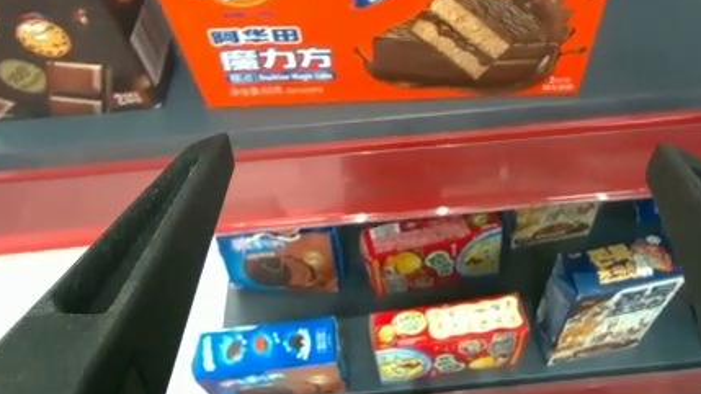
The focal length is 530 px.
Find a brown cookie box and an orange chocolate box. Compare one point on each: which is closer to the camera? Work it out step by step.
Brown cookie box: at (13, 0), depth ≈ 19.2 cm
Orange chocolate box: at (438, 339), depth ≈ 47.4 cm
Compare the depths: 19.2 < 47.4
Answer: brown cookie box
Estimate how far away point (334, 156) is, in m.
0.224
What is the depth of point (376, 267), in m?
0.548
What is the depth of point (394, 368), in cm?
50.0
